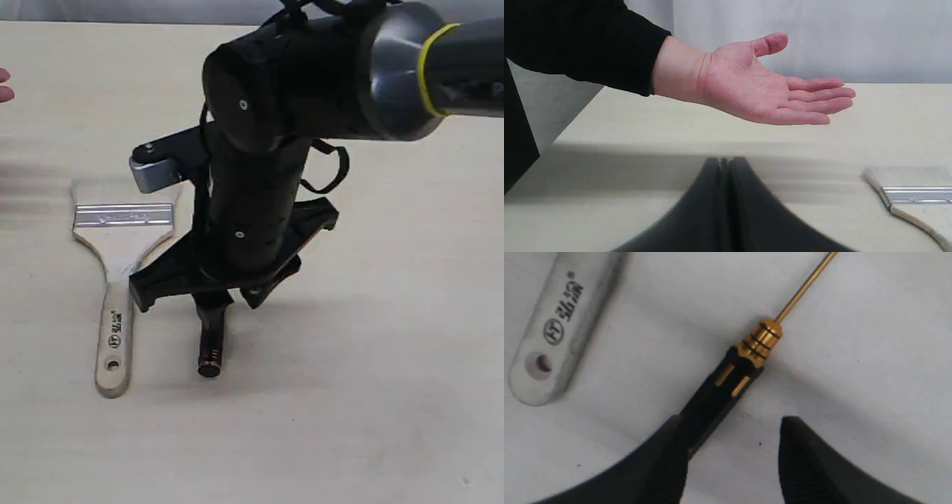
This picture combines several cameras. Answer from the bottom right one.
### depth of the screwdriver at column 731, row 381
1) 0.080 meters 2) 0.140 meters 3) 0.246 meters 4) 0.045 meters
2

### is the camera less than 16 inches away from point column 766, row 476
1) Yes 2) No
1

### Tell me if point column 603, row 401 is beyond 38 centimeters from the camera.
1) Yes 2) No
2

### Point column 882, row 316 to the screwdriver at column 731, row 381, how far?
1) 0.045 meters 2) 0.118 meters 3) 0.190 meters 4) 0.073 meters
4

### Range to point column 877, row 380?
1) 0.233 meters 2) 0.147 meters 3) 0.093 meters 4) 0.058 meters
2

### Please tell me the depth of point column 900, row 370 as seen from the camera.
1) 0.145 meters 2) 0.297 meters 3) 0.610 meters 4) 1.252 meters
1

